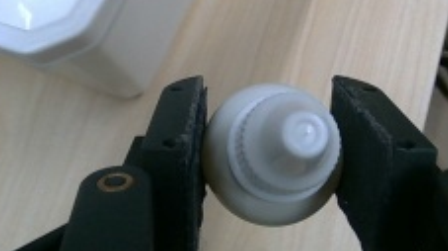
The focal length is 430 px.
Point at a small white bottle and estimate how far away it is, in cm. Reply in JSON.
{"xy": [273, 141], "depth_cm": 7.9}
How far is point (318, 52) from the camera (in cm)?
26.1
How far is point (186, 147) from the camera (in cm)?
7.7
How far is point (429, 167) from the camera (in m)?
0.073
